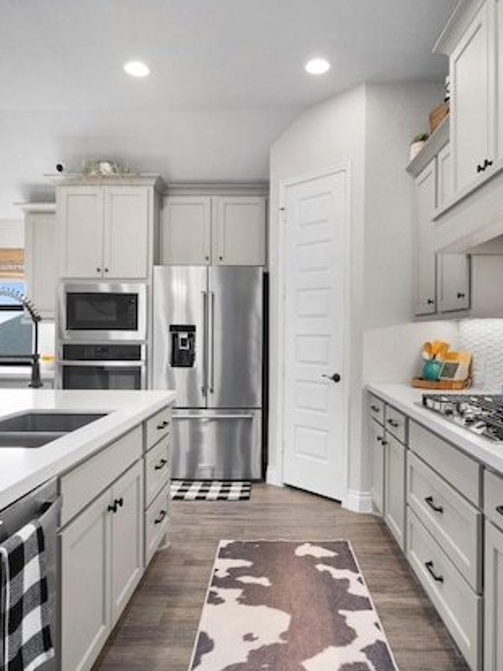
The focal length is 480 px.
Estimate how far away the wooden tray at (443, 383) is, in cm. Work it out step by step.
Opposite edges: (410, 383), (469, 385)
True size ≈ 35.5 cm
Size in the image = √((469 − 410)² + (385 − 383)²) = 59 px
Distance = focal length × true size / size in the image = 480 × 35.5 / 59 = 288.8 cm
